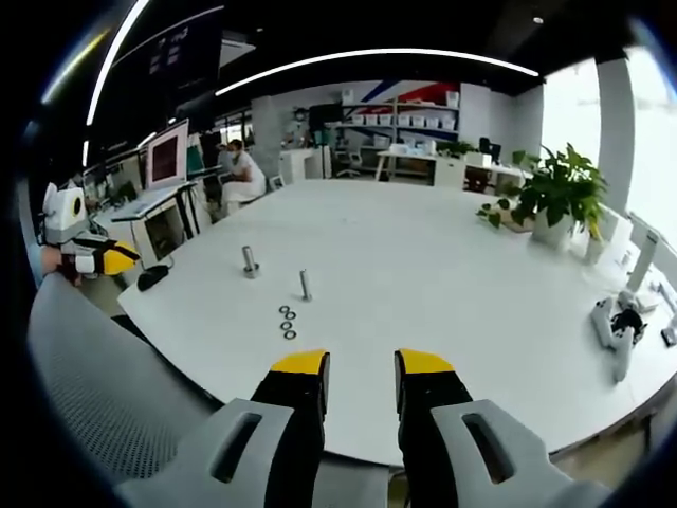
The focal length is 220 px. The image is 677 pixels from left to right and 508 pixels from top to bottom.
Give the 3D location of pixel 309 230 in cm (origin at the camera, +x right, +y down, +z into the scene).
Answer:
(-13.1, -6.3, 63.9)

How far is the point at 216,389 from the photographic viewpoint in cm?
21.5

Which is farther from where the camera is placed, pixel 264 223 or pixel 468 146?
pixel 468 146

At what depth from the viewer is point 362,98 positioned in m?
4.831

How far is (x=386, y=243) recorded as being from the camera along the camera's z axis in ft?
1.840

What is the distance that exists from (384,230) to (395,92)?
5.644 m

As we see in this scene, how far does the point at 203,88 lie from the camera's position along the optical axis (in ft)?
3.906

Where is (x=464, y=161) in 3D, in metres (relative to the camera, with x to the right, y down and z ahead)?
(1.572, -1.287, 2.722)

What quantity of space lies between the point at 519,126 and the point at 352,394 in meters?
5.611

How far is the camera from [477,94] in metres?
3.737

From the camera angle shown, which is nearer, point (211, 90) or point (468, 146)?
point (211, 90)

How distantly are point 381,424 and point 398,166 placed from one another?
5097 mm

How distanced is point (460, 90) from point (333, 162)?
3675 millimetres

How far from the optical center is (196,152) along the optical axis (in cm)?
145.4

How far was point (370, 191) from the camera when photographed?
1.010 m

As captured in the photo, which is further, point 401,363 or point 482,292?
point 482,292

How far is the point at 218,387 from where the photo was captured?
21.8 centimetres
